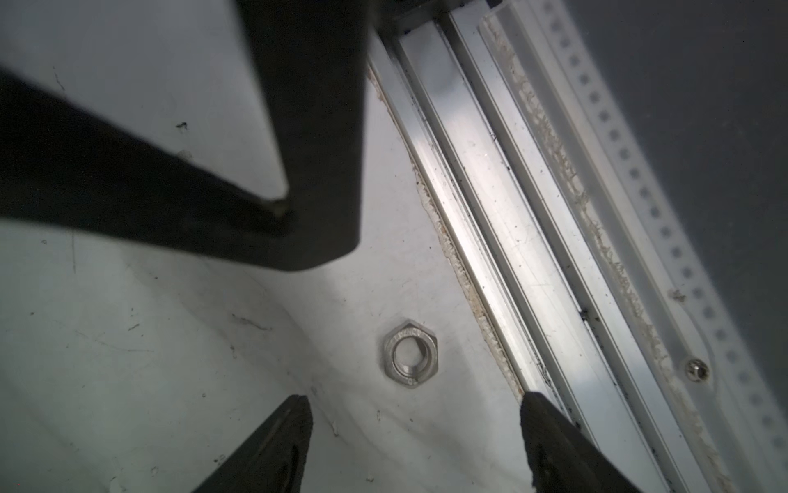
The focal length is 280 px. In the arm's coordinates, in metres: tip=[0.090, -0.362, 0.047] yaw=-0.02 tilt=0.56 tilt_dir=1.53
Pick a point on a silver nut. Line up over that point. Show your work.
Silver nut: at (408, 375)
Where the gripper would land: (402, 368)
Offset right in the picture ≈ 0.003 m
Offset up in the picture ≈ -0.003 m
Picture right, in the arm's axes = (cos(yaw), sin(yaw)) = (cos(-0.02), sin(-0.02)) = (1.000, -0.020)
Picture up, in the arm's axes = (-sin(yaw), cos(yaw)) = (0.020, 1.000)
Move = offset right × picture right + offset up × picture up = 0.003 × (1.000, -0.020) + (-0.003) × (0.020, 1.000) = (0.003, -0.003) m
Target = tip + move = (0.090, -0.362) + (0.003, -0.003) = (0.093, -0.365) m
Distance to move = √(0.003² + (-0.003)²) = 0.004 m
Already lined up (within 0.02 m)? 0.004 < 0.02, so yes
